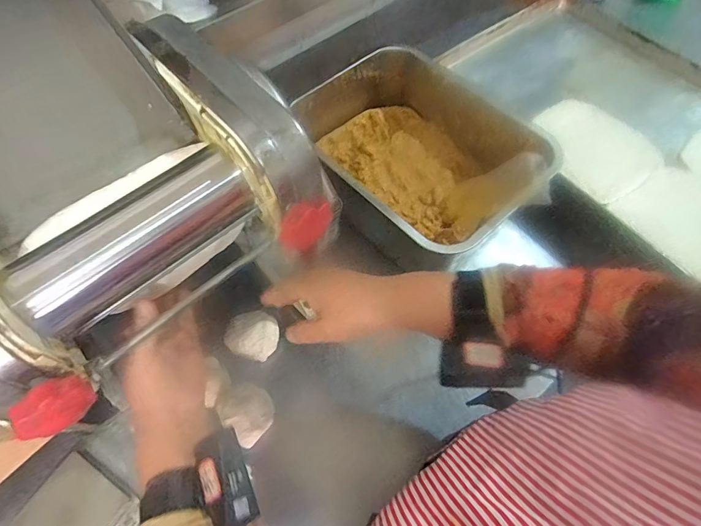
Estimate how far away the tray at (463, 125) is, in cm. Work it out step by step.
Edges: (343, 70), (511, 213)
Physical size ≈ 34.2 cm
Size in the image = √((511 - 343)² + (213 - 70)²) = 221 px
Focal length ≈ 420 px
Depth = focal length · physical size / size in the image = 420 · 34.2 / 221 = 65.0 cm
